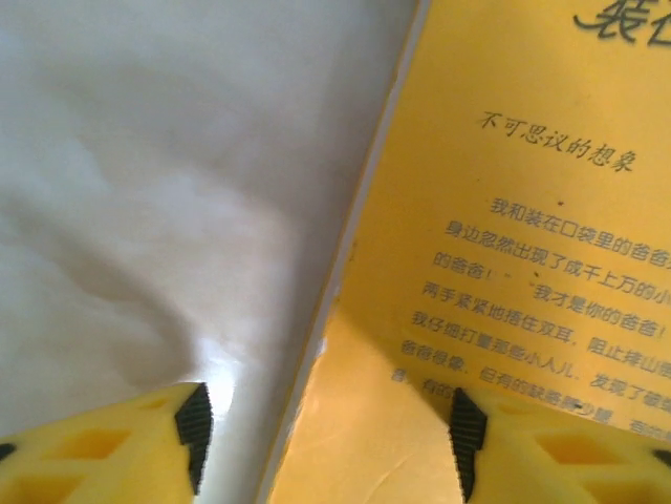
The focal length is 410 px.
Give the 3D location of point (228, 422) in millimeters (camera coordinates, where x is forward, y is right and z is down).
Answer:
(110, -27, 45)

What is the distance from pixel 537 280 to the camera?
0.090m

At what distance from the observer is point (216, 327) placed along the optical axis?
9.9 cm

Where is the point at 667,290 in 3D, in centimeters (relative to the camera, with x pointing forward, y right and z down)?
(8.9, 7.4, 0.8)

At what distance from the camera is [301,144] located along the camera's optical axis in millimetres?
94

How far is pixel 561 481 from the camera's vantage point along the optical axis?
57 millimetres

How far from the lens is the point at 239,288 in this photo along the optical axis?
3.87 inches

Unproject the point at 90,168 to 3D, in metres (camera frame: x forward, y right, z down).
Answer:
(0.075, -0.044, -0.016)

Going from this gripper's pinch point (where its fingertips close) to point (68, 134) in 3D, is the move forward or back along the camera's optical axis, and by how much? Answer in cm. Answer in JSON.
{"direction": "back", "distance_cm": 2.2}

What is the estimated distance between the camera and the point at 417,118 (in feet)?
0.286

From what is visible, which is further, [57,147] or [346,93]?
[346,93]

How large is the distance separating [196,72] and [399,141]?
0.141ft

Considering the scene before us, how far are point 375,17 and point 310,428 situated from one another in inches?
3.72

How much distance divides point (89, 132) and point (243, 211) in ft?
0.108

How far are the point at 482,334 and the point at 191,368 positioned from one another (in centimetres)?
6.9

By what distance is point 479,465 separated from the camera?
7.9cm

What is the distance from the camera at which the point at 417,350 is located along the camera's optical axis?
0.308ft

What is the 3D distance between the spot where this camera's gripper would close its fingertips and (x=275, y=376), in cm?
2.4

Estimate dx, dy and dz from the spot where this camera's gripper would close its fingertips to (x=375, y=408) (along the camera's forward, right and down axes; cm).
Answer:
(0.0, 1.0, 0.1)

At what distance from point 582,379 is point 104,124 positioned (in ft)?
0.369

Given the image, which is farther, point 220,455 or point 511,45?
point 220,455

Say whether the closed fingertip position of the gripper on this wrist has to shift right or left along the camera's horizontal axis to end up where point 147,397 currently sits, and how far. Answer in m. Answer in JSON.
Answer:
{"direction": "left", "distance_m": 0.037}

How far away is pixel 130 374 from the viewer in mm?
92
